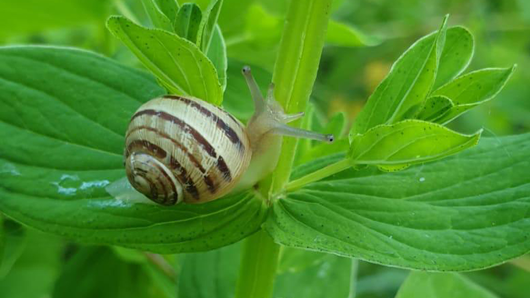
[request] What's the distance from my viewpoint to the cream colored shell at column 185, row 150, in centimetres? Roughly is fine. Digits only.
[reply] 12
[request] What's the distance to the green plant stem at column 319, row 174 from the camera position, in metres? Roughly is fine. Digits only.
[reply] 0.12
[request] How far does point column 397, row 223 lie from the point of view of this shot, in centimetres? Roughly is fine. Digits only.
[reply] 12
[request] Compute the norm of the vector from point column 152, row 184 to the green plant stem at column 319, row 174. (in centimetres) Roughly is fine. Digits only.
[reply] 2
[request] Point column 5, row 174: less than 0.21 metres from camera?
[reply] Yes.
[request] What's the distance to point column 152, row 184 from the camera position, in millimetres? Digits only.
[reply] 118
